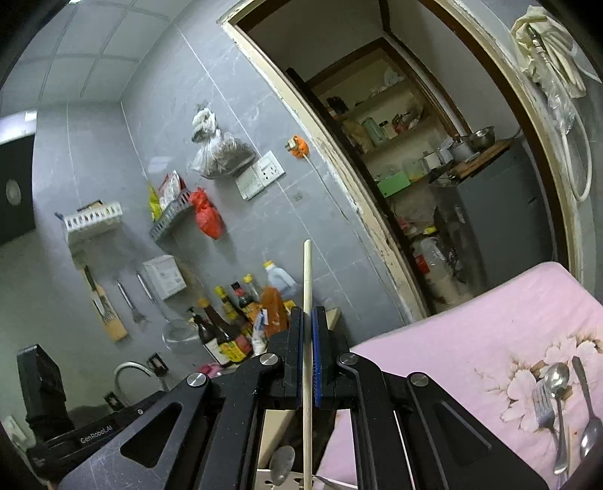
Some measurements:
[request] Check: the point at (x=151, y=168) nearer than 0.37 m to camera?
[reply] No.
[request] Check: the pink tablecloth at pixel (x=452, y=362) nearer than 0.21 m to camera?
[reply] No.
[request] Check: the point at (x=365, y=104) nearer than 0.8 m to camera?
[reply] No.
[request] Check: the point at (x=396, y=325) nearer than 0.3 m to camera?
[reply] No.
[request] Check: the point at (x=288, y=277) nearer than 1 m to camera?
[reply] Yes.
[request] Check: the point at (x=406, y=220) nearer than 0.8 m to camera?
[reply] No.
